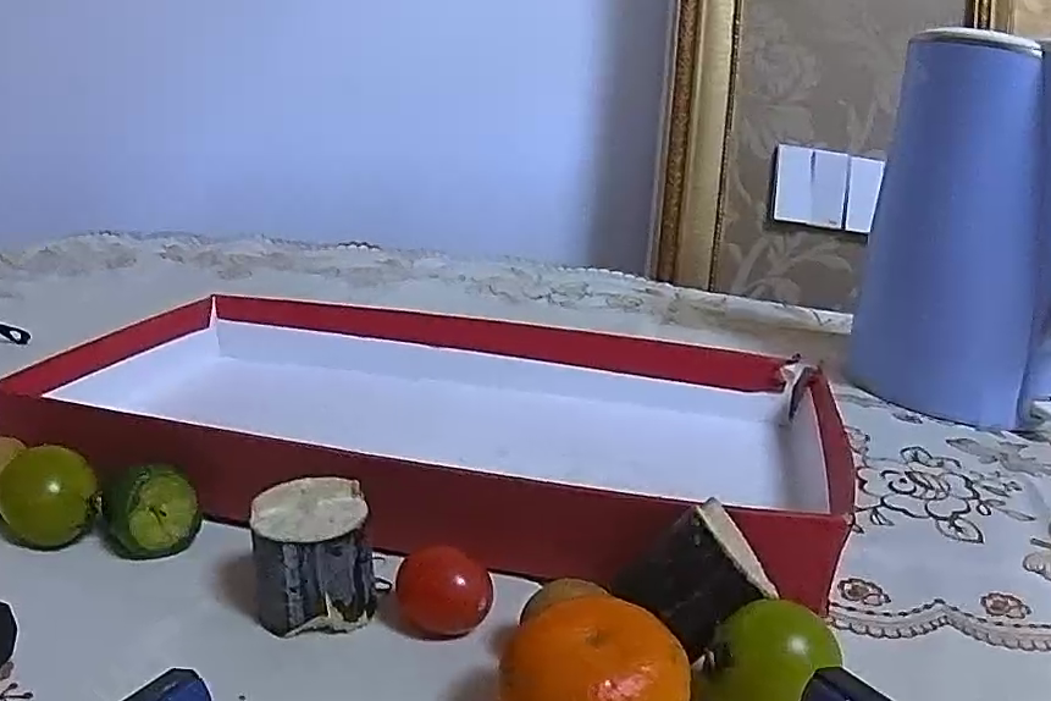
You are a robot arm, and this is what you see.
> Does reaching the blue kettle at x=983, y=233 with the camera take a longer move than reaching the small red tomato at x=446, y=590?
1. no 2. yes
2
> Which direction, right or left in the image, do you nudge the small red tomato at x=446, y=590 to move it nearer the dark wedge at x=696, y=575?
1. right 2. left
1
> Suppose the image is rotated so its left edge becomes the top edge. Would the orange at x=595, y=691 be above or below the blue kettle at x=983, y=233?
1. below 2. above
2
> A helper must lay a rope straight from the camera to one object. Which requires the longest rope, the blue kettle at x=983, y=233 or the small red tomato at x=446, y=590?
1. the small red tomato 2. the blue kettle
2
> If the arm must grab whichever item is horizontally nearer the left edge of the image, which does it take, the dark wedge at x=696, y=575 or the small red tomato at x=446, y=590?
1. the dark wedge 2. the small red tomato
2
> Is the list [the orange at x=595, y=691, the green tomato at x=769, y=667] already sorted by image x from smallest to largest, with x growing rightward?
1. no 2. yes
2
